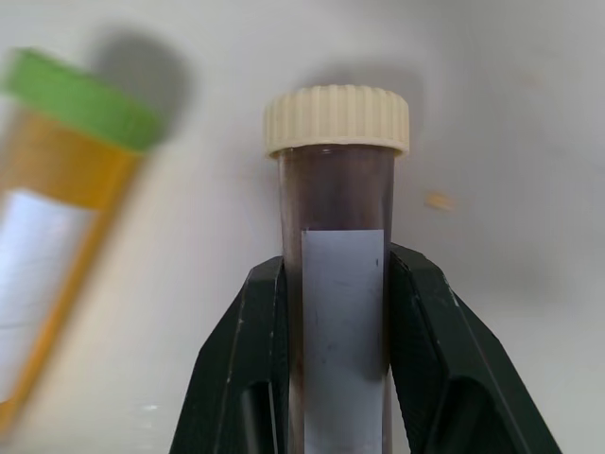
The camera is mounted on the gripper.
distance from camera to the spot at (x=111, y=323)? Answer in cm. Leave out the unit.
11.6
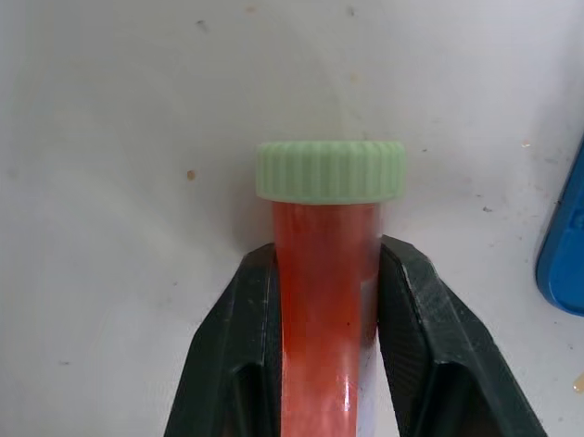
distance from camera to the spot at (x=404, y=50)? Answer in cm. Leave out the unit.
9.2
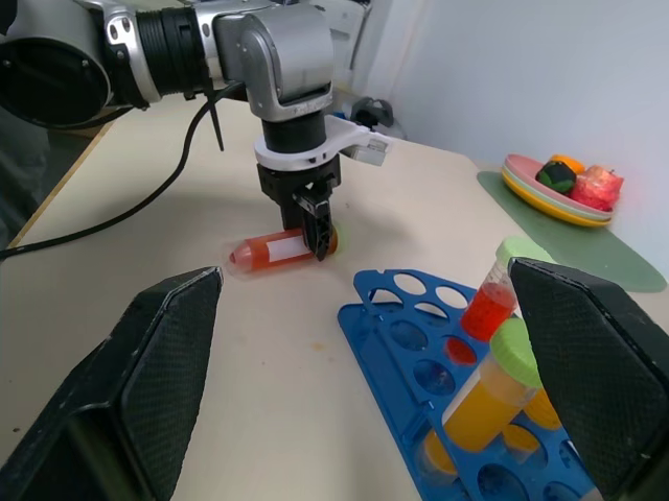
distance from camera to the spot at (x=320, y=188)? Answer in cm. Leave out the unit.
33.4
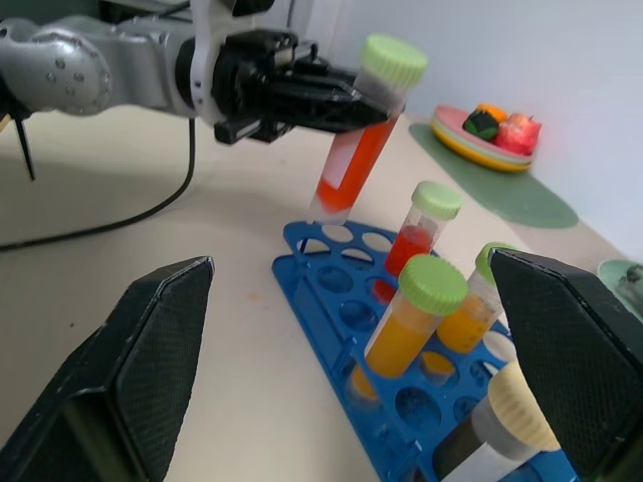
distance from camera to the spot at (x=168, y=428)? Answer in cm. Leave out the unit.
7.1
